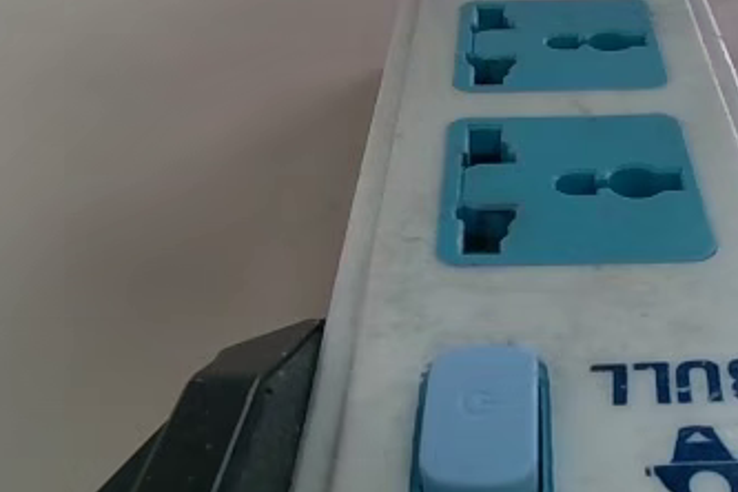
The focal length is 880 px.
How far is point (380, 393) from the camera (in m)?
0.085
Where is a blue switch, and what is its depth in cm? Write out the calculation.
Location: (482, 442)
Opposite edges: (417, 434), (546, 434)
Apparent size = 546 - 417 = 129 px
Actual size ≈ 1.1 cm
Depth = focal length × actual size / apparent size = 880 × 1.1 / 129 = 7.5 cm
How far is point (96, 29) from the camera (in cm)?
21.4
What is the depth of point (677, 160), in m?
0.116
